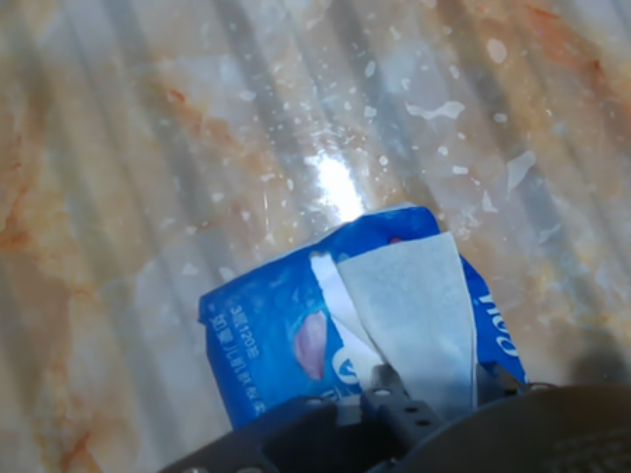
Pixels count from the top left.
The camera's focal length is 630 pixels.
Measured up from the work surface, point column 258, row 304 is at 2.2 inches.
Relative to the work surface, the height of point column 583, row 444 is 7.4 inches.
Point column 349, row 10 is 0.0 inches above the work surface.
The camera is 10.6 inches above the work surface.
